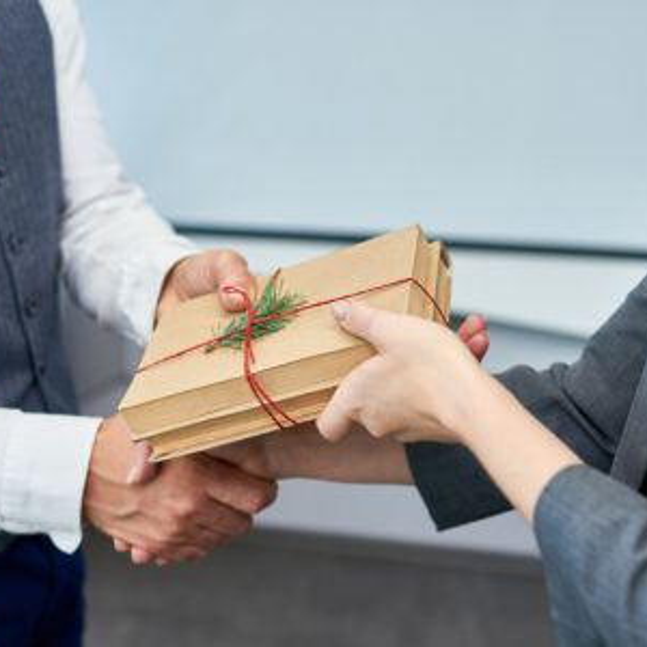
The pine sprig near x=264, y=311 has a depth from the camera of 98.1 centimetres.
The physical length of the gift box near x=279, y=343 comes to roughly 22.7 centimetres.
